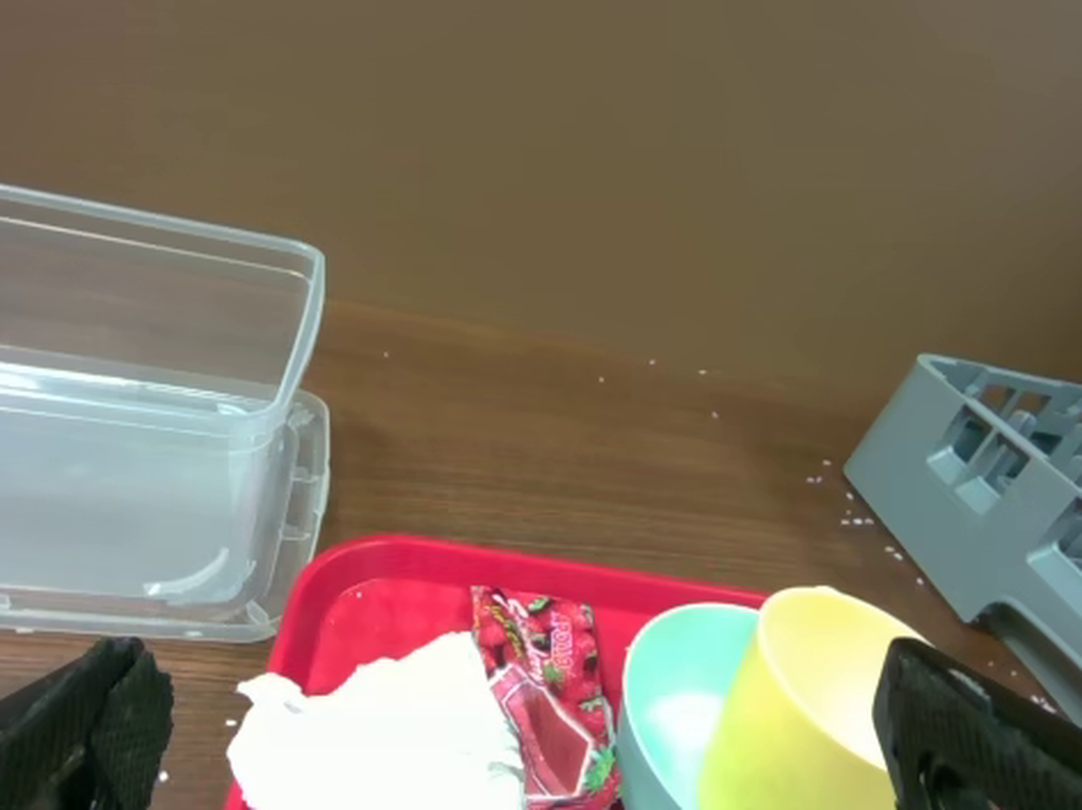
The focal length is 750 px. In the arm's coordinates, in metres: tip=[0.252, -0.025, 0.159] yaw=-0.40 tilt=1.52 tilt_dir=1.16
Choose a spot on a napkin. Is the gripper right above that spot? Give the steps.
Napkin: pixel (371, 733)
Going straight down, the gripper lands: below the image
Error right in the image ≈ -0.013 m
Error up in the image ≈ 0.114 m
Image right, in the arm's axes = (cos(yaw), sin(yaw)) = (cos(-0.40), sin(-0.40)) = (0.921, -0.389)
Image up, in the arm's axes = (-sin(yaw), cos(yaw)) = (0.389, 0.921)
Move = error right × image right + error up × image up = -0.013 × (0.921, -0.389) + 0.114 × (0.389, 0.921) = (0.032, 0.110) m
New position = tip + move = (0.252, -0.025) + (0.032, 0.110) = (0.284, 0.085) m
Distance to move = √(0.032² + 0.110²) = 0.115 m
Lined up (within 0.02 m)? 0.115 ≥ 0.02, so no
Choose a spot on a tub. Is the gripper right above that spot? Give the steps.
Tub: pixel (42, 413)
Going straight down, the gripper lands: below the image
Error right in the image ≈ -0.208 m
Error up in the image ≈ 0.257 m
Image right, in the arm's axes = (cos(yaw), sin(yaw)) = (cos(-0.40), sin(-0.40)) = (0.921, -0.389)
Image up, in the arm's axes = (-sin(yaw), cos(yaw)) = (0.389, 0.921)
Move = error right × image right + error up × image up = -0.208 × (0.921, -0.389) + 0.257 × (0.389, 0.921) = (-0.092, 0.318) m
New position = tip + move = (0.252, -0.025) + (-0.092, 0.318) = (0.160, 0.293) m
Distance to move = √((-0.092)² + 0.318²) = 0.331 m
Lined up (within 0.02 m)? 0.331 ≥ 0.02, so no
